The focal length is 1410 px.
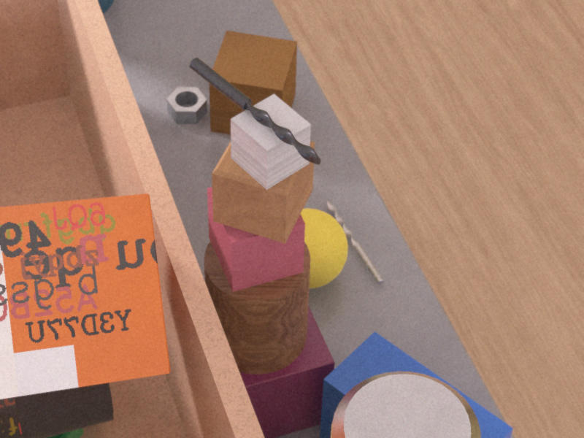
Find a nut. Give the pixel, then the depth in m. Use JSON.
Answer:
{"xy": [187, 98], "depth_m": 0.790}

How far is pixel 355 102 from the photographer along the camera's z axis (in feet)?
6.01

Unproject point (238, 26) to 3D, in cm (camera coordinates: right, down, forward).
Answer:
(-3.2, -11.4, 83.8)

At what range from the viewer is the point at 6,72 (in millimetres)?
764

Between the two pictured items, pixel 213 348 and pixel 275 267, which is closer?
pixel 213 348

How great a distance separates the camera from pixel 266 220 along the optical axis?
54.7 centimetres

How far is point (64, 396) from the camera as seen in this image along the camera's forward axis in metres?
0.60

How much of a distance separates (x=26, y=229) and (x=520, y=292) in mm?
1174

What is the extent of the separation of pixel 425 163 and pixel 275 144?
1.26 meters

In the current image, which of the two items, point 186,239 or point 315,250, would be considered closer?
point 186,239

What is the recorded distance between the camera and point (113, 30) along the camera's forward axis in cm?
83.3

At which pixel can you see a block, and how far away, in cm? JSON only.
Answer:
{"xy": [252, 74], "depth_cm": 75.2}

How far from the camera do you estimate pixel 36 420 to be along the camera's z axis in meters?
0.60

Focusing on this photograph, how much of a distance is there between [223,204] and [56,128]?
0.25 meters

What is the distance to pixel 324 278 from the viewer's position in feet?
2.26

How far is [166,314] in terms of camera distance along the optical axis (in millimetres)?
612

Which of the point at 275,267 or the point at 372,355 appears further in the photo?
the point at 372,355

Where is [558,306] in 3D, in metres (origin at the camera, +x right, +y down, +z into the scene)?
(0.306, 0.101, 1.618)

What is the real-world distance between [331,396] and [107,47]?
189mm
